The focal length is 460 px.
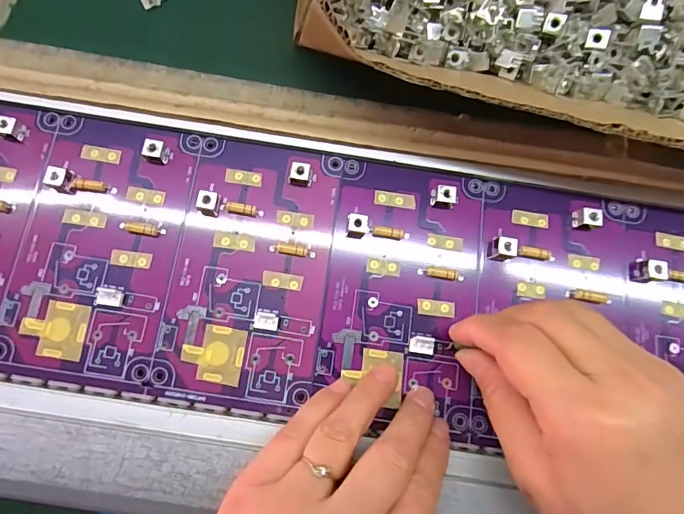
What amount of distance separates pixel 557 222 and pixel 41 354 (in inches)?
11.49

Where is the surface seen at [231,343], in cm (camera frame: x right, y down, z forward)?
(-5.9, 4.5, 24.4)

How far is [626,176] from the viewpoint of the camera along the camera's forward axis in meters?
0.271

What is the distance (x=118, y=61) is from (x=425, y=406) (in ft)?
0.819

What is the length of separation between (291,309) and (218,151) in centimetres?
10.1

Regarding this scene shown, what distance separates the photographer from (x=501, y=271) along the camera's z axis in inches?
10.44

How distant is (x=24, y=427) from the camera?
0.220m

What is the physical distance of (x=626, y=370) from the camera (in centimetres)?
18.3

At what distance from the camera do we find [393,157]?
0.264m

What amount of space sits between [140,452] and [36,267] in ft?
0.370

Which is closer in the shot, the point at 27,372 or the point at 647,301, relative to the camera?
the point at 27,372

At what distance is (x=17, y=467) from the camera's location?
8.54 inches

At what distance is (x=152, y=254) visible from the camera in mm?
249

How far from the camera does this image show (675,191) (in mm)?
276

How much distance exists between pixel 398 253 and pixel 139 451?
0.164 meters

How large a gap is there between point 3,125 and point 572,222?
32.9 centimetres

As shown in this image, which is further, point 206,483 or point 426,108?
point 426,108

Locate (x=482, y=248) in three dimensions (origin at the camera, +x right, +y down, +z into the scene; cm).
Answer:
(7.9, -0.6, 26.6)

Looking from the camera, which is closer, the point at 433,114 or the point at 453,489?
the point at 453,489

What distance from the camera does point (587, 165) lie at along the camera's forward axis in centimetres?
26.8

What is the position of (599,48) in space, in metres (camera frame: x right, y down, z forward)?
(0.139, -0.114, 0.248)
